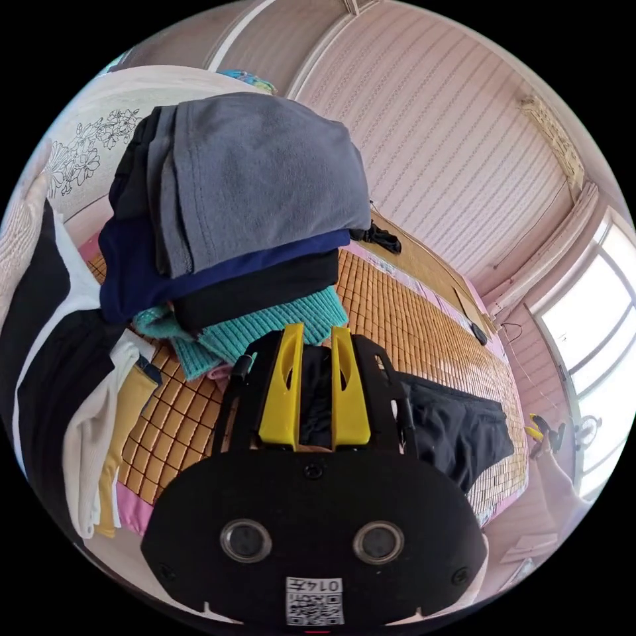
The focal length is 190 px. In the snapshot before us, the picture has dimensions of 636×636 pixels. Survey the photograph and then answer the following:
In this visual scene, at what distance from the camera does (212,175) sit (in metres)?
0.11

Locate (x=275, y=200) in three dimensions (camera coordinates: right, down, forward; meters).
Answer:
(-0.044, -0.120, 0.154)

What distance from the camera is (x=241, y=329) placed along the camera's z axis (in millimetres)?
196

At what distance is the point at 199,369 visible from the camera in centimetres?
18.2

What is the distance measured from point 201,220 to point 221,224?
1.8cm

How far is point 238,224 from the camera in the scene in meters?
0.14

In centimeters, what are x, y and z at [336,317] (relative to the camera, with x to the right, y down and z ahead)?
(2.2, -1.1, 27.1)

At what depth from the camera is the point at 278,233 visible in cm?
17.4

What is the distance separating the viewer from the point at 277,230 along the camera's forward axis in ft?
0.56

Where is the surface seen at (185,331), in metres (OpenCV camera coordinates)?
(-0.154, 0.008, 0.181)

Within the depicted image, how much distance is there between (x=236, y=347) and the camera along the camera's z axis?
18.7 cm

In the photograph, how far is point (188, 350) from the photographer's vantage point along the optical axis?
0.615 feet

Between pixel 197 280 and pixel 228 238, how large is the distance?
0.05 m

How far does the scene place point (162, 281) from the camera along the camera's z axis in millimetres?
126
